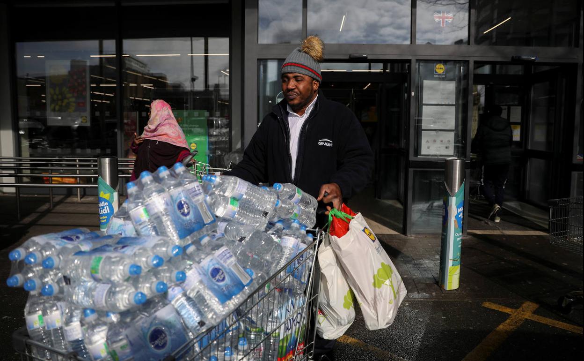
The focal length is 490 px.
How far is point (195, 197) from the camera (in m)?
2.287
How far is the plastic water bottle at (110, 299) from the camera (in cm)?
185.5
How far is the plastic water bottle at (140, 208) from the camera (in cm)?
216.6
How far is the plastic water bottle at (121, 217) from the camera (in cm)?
235.0
